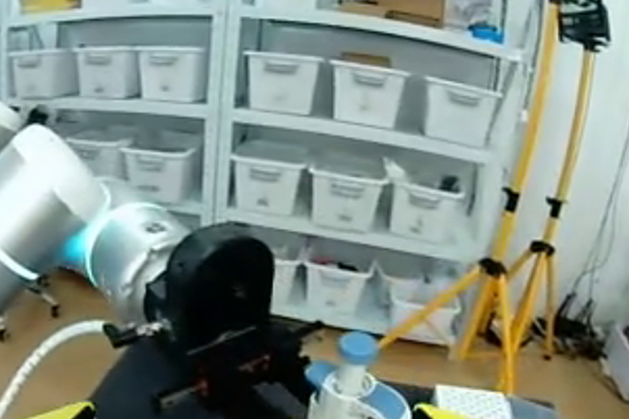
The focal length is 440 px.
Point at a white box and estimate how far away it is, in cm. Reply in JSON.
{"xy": [282, 80], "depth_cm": 156.0}
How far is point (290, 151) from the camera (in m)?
1.903
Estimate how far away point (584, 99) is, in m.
1.332
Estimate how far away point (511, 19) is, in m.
1.604
